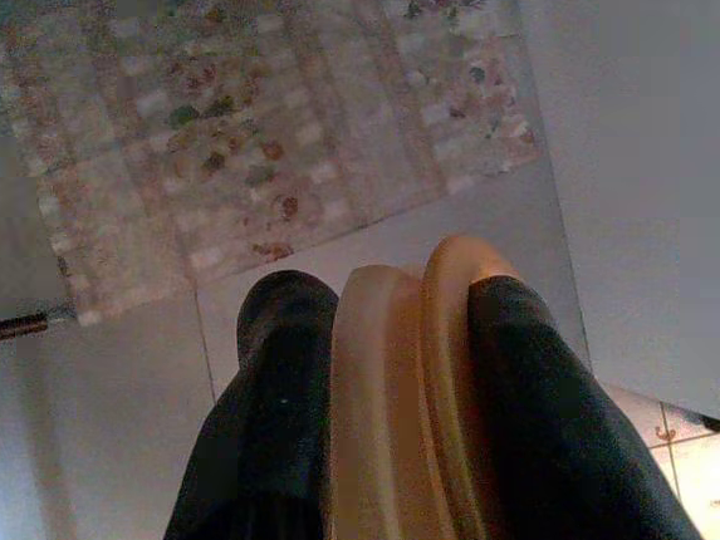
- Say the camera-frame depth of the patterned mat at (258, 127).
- Approximately 667 millimeters.
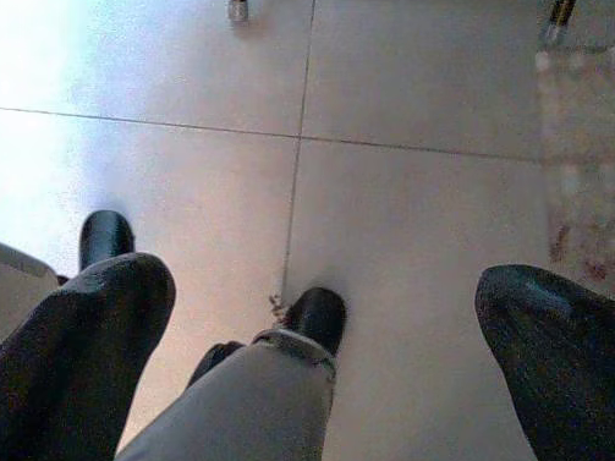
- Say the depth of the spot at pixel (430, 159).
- Approximately 652 millimeters.
